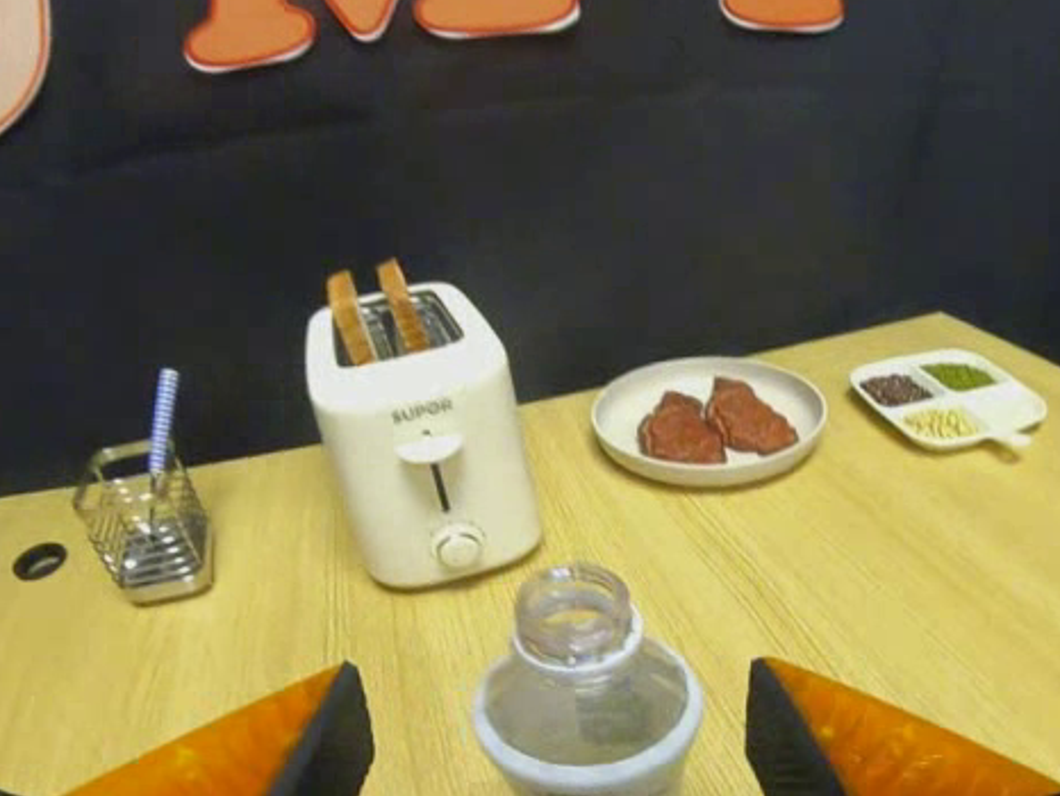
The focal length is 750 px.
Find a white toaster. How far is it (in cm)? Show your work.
Location: (421, 405)
Edge pixels: (328, 458), (518, 411)
Apparent size = √((518 − 328)² + (458 − 411)²) = 196 px
Real size ≈ 11.9 cm
Depth = focal length × real size ÷ apparent size = 750 × 11.9 ÷ 196 = 45.5 cm
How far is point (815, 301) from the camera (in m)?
0.842
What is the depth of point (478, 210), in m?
0.681
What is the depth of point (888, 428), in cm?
59.1
